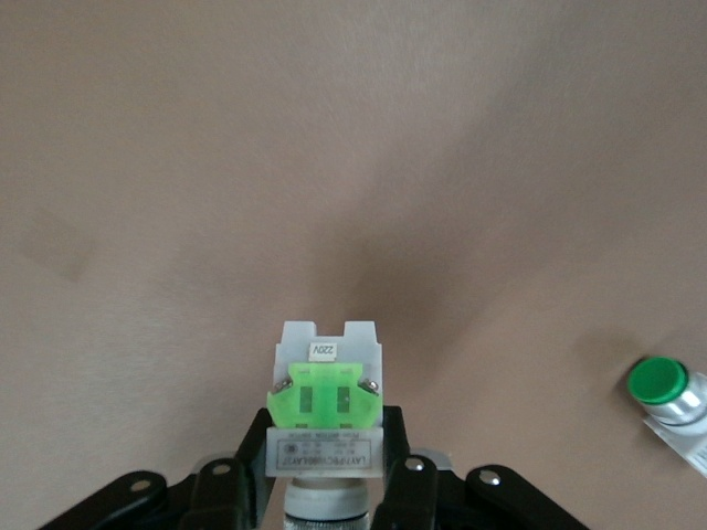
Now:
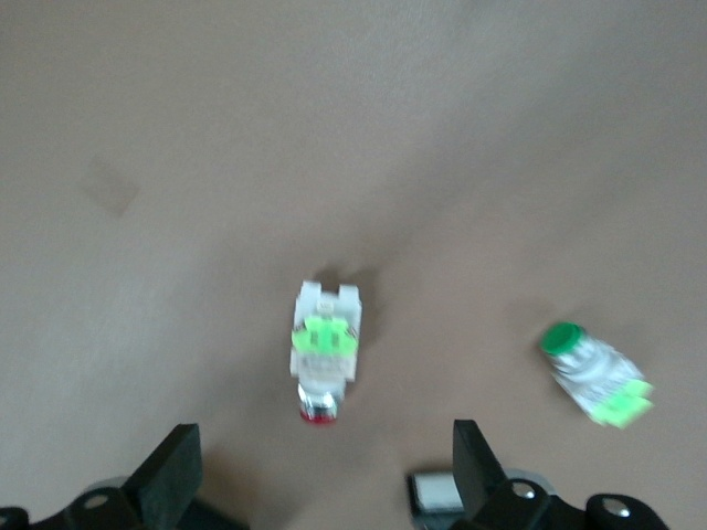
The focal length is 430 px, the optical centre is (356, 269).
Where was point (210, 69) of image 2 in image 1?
[170, 80]
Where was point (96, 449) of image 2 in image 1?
out of view
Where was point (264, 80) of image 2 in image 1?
[241, 87]
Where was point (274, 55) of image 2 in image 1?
[251, 54]
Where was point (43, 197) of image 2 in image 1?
out of view
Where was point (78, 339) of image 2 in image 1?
[42, 436]
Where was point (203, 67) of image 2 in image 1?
[161, 79]
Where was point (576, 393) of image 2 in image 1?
[683, 450]
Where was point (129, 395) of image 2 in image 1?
hidden
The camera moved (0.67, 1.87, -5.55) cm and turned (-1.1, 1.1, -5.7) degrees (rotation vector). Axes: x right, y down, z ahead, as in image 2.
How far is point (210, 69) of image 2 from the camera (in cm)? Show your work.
In image 1: (170, 80)
Lens distortion: small
With the camera's turn undone = (170, 80) rotated by (1.1, -1.1, 5.7) degrees = (179, 50)
Parallax in x = 179 - 210 = -31 px
Pixels from centre = 179 - 356 = -177 px
Depth = (focal length × move right - pixels from centre × move ahead) / parallax = (430 × 0.67 - (-177) × (-5.55)) / (-31) = (288.1 - 982.35) / (-31) = -694.25 / (-31) = 22.4 cm
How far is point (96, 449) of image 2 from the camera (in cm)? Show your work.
In image 1: out of view, so can't triangulate
Estimated depth ≈ 28.2 cm
